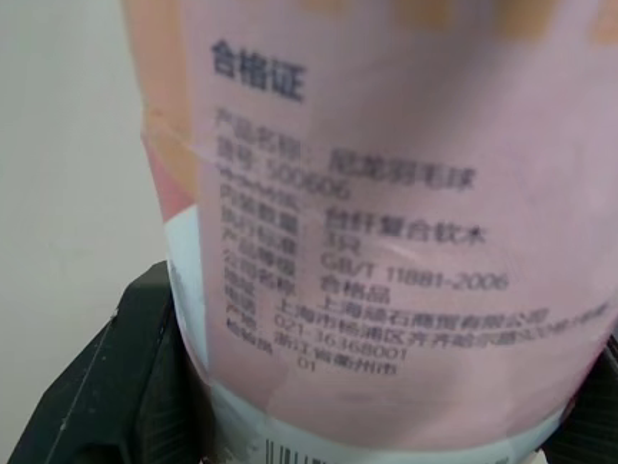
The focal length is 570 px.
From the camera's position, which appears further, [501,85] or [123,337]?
[123,337]

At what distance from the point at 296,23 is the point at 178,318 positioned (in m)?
0.04

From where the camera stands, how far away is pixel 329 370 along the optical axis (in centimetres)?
5.5

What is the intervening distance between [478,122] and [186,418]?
50mm

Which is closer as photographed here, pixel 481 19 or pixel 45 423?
pixel 481 19

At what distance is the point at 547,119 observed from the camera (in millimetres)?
45

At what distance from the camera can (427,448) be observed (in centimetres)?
5.9

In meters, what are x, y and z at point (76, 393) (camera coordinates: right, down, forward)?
(-0.025, 0.017, 0.061)

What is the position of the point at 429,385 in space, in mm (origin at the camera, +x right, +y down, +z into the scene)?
(12, 15, 55)

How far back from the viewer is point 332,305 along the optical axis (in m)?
0.05

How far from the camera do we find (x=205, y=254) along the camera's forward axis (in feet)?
0.18

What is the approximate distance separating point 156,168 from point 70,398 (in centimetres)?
2.7

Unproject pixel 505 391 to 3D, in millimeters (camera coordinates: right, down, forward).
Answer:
(20, 16, 56)

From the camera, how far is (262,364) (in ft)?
0.19

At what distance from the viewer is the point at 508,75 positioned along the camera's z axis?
4.3 cm

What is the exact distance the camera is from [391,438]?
5.8cm

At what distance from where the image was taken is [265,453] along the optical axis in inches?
2.50

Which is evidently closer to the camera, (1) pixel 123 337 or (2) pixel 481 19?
(2) pixel 481 19
